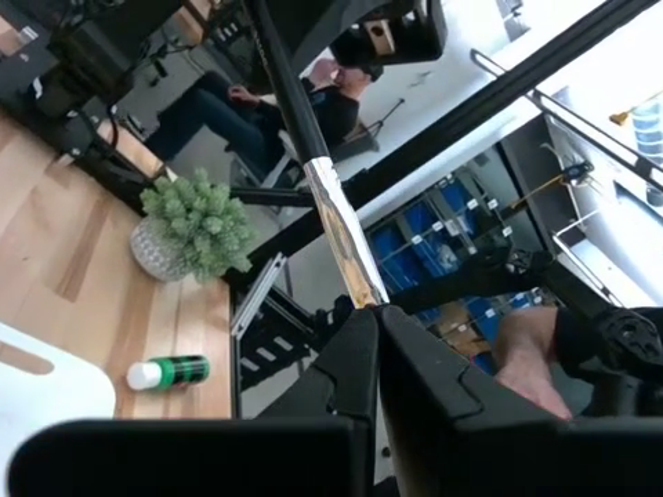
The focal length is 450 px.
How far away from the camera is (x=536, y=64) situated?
62.1cm

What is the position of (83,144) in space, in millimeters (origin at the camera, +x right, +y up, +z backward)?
(-323, 136, -587)

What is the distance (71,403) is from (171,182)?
30.5 centimetres

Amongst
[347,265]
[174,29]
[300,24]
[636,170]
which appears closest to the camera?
[347,265]

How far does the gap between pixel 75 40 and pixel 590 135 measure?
343.6 cm

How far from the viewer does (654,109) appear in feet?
9.974

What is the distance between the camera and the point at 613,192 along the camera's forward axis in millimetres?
3959

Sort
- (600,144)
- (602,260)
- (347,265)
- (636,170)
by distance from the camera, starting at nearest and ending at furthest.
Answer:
(347,265) → (636,170) → (600,144) → (602,260)

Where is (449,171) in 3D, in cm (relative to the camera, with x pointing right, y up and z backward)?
(127.8, 82.6, -481.2)

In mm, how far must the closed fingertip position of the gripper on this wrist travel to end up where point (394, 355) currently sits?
25

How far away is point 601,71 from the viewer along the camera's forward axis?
340.3 cm

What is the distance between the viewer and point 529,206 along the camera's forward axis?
182.80 inches

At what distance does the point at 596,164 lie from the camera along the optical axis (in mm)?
4118

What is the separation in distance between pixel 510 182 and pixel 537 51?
14.366 feet

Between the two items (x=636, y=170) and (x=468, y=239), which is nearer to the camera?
(x=636, y=170)

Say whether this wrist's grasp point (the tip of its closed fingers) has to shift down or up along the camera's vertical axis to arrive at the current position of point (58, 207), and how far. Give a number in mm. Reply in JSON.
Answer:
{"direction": "up", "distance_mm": 67}

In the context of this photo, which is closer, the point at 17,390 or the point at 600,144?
the point at 17,390

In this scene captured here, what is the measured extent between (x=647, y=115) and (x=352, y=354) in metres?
3.828

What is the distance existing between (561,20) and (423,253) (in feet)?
8.166

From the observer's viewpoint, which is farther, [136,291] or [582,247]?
[582,247]

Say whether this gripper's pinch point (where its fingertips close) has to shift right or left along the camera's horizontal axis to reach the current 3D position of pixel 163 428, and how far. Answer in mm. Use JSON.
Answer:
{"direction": "left", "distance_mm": 25}

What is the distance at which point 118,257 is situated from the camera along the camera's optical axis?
1.846ft

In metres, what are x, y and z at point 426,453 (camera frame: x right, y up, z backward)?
(0.014, -0.031, -0.067)

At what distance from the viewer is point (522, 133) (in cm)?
462.1

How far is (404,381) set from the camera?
78 millimetres

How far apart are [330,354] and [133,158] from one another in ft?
2.432

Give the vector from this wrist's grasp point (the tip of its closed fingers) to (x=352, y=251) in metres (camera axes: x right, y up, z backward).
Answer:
(-0.007, 0.019, -0.003)
